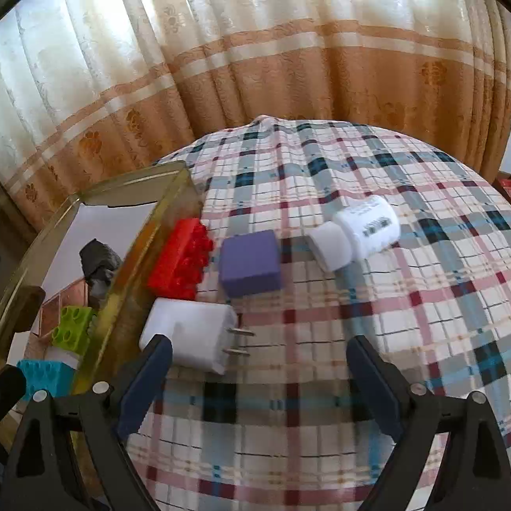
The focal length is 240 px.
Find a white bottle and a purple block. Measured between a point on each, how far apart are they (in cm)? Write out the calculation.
White bottle: pixel (359, 231), depth ≈ 13.2 cm
Purple block: pixel (250, 268), depth ≈ 15.0 cm
Offset across the image ≈ 6.8 cm
Depth offset = 15.0 - 13.2 = 1.8 cm
Distance = √(offset across the image² + depth offset²) = √(6.8² + 1.8²) = 7.0 cm
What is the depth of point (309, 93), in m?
0.384
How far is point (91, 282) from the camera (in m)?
0.126
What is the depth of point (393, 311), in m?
0.128
